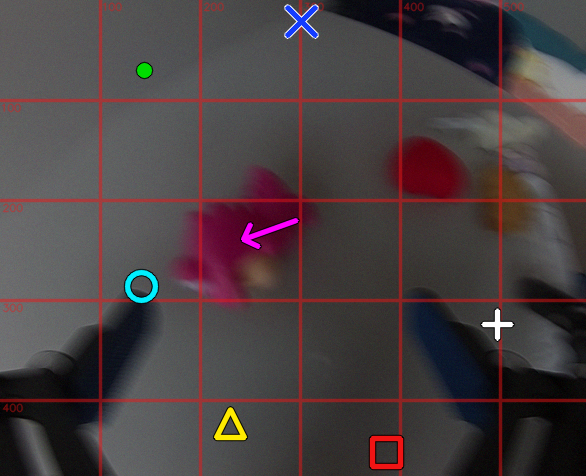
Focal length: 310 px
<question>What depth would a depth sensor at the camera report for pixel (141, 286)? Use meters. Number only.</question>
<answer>0.142</answer>
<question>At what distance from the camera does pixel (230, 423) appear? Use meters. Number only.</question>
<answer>0.116</answer>
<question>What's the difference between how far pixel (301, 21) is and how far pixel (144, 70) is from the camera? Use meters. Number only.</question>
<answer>0.116</answer>
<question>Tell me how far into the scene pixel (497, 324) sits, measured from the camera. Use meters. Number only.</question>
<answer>0.149</answer>
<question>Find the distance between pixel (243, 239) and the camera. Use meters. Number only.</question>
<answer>0.120</answer>
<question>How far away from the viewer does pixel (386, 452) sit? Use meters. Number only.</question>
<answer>0.114</answer>
